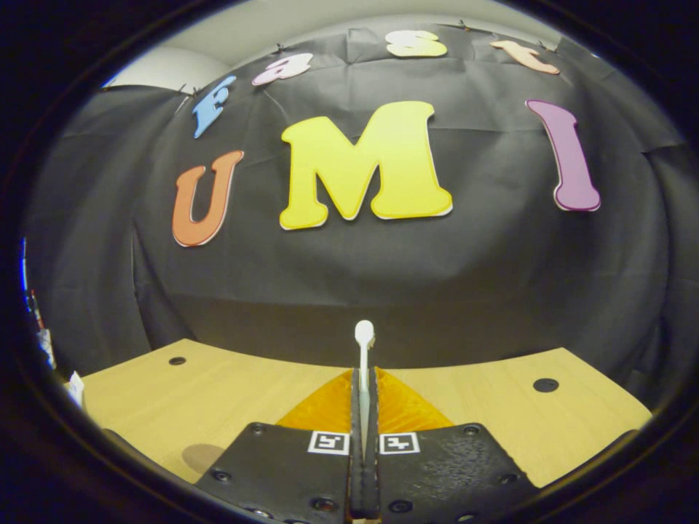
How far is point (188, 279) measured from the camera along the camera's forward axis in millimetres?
552

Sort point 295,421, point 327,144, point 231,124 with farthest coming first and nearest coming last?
point 231,124
point 327,144
point 295,421

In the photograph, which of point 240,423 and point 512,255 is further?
point 512,255

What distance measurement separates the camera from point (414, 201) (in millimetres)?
404

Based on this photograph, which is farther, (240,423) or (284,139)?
(284,139)

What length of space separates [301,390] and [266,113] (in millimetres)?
792

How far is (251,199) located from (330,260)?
26.7 cm

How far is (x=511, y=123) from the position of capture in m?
0.321

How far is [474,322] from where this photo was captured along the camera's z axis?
0.390m

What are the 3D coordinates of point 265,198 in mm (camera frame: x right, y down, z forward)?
(-198, -168, 502)

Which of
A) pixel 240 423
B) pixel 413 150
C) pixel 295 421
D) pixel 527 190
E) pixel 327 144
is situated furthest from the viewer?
pixel 327 144

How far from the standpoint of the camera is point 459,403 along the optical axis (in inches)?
11.68

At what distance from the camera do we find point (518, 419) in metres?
0.202

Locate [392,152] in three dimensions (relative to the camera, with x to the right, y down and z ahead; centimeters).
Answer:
(8.2, -24.9, 41.4)

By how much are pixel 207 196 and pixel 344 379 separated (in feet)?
2.134

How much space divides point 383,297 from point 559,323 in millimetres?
406

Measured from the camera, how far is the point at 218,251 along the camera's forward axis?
1.728 feet

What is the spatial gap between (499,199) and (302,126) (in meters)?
0.479

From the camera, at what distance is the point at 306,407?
0.304 feet

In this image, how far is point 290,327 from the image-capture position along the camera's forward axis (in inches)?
19.24

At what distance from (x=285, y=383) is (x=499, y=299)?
461 mm

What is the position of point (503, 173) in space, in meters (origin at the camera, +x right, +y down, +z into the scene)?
(0.286, -0.195, 0.341)
